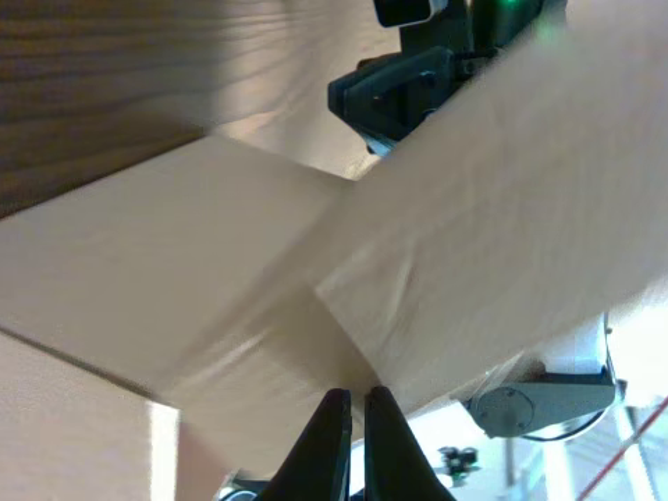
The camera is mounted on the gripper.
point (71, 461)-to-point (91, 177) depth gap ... 6 centimetres
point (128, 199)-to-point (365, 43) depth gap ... 40 centimetres
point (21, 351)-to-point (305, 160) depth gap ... 40 centimetres
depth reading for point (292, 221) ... 21 centimetres
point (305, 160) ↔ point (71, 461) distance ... 42 centimetres
